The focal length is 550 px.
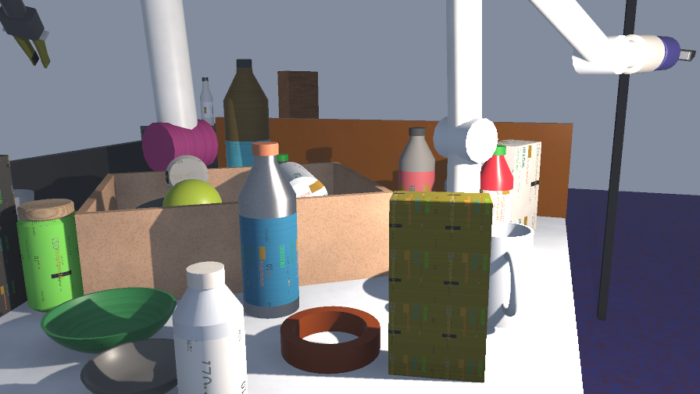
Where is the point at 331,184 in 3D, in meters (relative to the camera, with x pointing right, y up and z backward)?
(-0.034, 0.024, -1.028)

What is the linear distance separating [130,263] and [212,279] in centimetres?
28.6

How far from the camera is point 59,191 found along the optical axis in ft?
3.423

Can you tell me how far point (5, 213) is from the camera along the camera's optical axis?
656 mm

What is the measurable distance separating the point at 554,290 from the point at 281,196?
379mm

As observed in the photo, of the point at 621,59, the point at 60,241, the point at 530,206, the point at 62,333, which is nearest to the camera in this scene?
the point at 62,333

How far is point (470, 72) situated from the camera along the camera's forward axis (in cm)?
66.2

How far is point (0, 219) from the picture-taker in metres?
0.648

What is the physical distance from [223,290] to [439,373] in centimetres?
21.5

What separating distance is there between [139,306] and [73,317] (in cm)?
6.9

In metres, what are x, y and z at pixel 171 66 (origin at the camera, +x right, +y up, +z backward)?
(-0.331, 0.242, -1.016)

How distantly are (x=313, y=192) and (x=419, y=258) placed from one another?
0.322 meters

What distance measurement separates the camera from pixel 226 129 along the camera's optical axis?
1.077 m

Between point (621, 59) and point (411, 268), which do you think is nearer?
point (411, 268)

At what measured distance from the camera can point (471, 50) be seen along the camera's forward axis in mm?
656

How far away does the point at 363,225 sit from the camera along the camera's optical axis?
29.49 inches

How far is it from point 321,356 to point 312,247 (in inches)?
9.21

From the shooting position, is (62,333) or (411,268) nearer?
(411,268)

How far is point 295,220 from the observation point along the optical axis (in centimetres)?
64.4

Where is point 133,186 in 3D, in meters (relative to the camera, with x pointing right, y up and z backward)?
(-0.367, 0.018, -0.929)

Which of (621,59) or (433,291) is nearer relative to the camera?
(433,291)

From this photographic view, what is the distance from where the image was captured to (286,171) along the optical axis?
2.730 ft

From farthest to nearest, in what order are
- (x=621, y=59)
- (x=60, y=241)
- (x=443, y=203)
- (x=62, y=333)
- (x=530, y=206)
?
1. (x=530, y=206)
2. (x=621, y=59)
3. (x=60, y=241)
4. (x=62, y=333)
5. (x=443, y=203)
